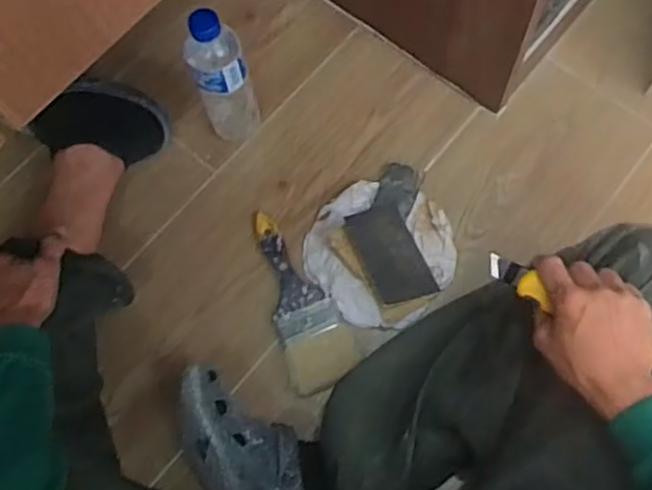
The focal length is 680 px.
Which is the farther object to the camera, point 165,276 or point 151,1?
point 165,276

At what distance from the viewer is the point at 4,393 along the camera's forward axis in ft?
1.735

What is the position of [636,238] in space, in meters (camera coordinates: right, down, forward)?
(0.285, -0.006, 0.618)

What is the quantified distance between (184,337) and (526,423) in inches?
15.35

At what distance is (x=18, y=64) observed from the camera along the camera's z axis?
0.712 feet

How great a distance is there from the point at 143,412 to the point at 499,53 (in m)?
0.566

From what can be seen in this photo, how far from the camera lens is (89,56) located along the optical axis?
23.8 cm

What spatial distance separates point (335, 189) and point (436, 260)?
157 millimetres

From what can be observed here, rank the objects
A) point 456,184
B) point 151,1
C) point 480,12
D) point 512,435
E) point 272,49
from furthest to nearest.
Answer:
point 272,49 → point 456,184 → point 480,12 → point 512,435 → point 151,1

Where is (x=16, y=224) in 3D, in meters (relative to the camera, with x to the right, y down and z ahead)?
(-0.378, -0.025, 0.847)

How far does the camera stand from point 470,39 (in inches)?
31.12

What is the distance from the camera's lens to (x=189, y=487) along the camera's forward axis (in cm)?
72.7

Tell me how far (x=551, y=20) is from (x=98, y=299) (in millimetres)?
600

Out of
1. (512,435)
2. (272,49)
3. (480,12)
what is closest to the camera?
(512,435)

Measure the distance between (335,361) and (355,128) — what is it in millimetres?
309

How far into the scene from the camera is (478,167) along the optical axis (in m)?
0.855

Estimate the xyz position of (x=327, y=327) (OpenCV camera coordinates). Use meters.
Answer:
(0.001, 0.094, 0.777)

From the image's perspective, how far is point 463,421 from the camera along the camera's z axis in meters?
0.651

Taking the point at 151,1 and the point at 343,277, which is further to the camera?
the point at 343,277

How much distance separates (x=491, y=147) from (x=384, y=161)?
0.452 ft

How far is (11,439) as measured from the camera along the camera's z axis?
19.88 inches

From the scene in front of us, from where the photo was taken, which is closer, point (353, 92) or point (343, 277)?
point (343, 277)

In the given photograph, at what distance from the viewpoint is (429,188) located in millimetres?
839
